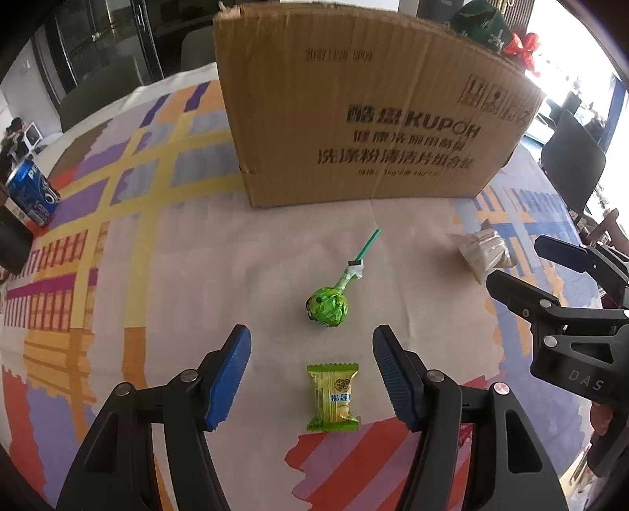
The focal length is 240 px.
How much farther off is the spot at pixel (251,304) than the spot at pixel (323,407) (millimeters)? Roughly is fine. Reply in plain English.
Along the optical axis, the spot at pixel (251,304) lies beyond the spot at pixel (323,407) by 38 millimetres.
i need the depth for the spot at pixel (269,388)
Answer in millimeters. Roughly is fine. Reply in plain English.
The picture puts the spot at pixel (269,388) at a depth of 136 millimetres.
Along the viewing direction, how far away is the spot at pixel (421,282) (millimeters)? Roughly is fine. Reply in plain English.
The camera is separated from the spot at pixel (421,282) by 169 millimetres.
